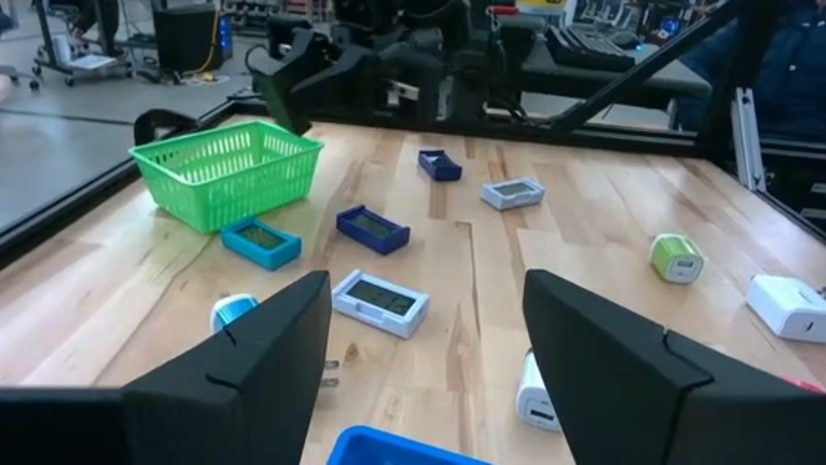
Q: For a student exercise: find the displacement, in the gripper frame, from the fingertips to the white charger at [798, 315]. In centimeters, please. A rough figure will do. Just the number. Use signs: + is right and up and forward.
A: (28, -13, 19)
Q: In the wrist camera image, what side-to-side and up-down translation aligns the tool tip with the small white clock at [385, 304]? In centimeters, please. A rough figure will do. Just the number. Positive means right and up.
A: (-1, -13)
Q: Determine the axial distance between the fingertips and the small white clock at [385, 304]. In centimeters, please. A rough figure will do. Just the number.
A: 19
